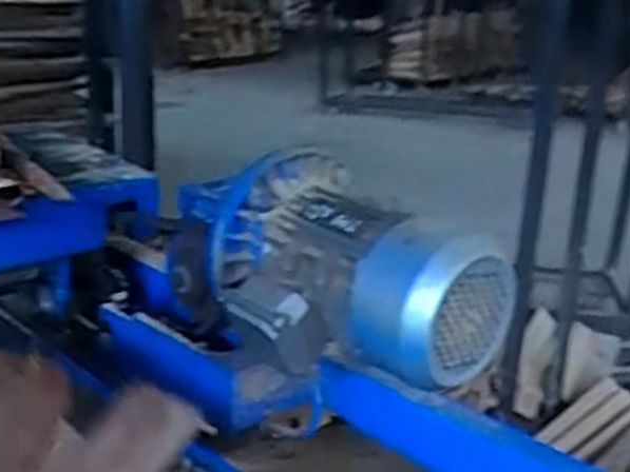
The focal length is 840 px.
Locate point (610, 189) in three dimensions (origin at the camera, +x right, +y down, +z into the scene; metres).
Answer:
(0.901, -0.143, 2.547)

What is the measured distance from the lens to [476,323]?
2.374 ft

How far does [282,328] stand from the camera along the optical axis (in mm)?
774

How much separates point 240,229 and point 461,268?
0.270 metres

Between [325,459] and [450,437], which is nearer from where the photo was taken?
[450,437]

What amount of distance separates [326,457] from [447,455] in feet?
4.061

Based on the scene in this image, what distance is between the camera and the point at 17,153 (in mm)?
937

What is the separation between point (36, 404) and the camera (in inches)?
10.90

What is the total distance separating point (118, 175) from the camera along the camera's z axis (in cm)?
114.7

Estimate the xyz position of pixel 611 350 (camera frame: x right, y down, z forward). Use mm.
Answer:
(839, 324, 2363)

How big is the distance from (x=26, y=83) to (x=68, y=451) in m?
1.734

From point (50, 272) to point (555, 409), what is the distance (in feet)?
4.418

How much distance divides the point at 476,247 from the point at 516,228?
1.127 metres

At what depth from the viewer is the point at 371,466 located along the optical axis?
194.5cm

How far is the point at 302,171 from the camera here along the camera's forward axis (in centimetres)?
88.3

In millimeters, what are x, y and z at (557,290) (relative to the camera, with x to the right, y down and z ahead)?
(662, 148, 2281)

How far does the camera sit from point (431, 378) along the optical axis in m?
0.709

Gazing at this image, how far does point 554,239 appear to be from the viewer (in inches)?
81.08

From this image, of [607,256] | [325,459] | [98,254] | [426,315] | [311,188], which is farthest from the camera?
[607,256]

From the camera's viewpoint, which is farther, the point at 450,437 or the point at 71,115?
the point at 71,115

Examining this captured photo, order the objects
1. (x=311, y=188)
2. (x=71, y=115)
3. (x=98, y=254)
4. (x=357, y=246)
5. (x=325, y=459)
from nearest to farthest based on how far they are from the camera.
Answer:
1. (x=357, y=246)
2. (x=311, y=188)
3. (x=98, y=254)
4. (x=325, y=459)
5. (x=71, y=115)

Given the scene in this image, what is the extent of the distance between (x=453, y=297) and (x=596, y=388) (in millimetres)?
1502
